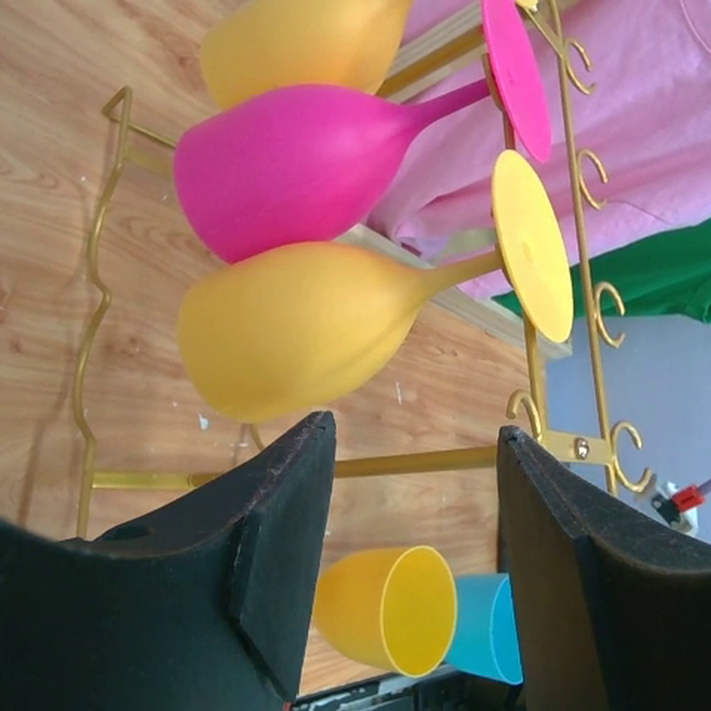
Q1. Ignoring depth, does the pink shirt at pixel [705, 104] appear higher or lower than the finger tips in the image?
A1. higher

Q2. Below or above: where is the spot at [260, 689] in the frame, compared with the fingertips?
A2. below

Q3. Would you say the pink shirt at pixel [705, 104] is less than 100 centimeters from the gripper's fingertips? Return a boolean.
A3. true

